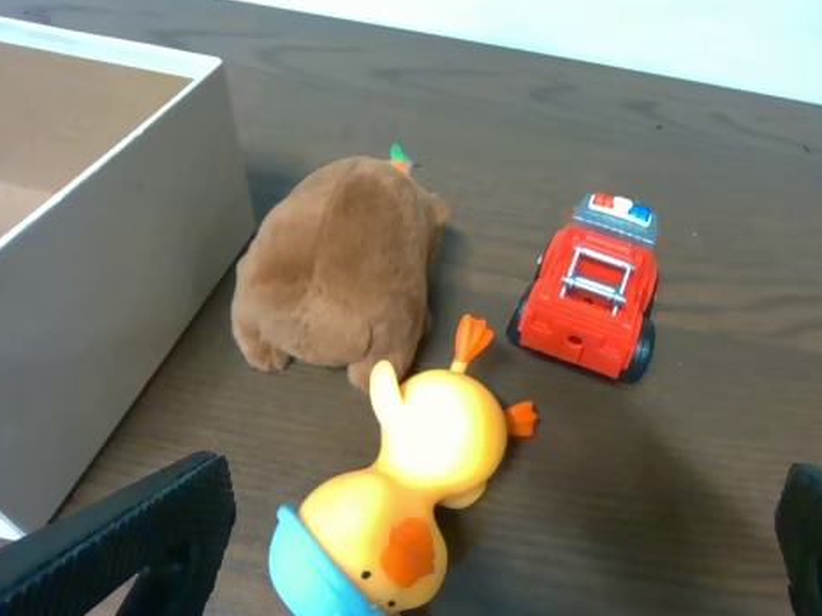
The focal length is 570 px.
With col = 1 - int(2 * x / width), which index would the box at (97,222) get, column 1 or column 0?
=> column 1
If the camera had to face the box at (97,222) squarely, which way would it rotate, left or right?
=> left
